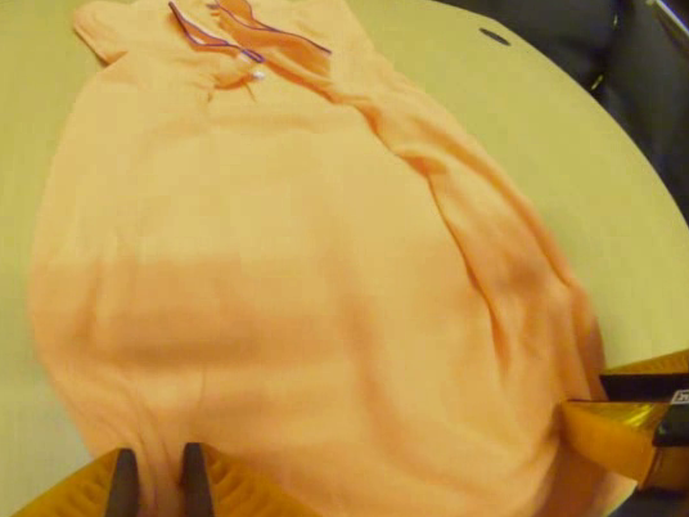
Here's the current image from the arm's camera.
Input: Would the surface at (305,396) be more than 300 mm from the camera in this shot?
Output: No
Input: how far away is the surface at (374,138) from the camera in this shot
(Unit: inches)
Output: The depth is 10.2 in.
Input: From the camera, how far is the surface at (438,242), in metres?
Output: 0.225 m.
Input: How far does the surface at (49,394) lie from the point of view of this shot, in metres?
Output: That's 0.119 m.
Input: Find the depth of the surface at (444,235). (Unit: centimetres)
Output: I'd say 22.9 cm.
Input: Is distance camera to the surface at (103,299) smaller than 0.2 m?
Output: Yes
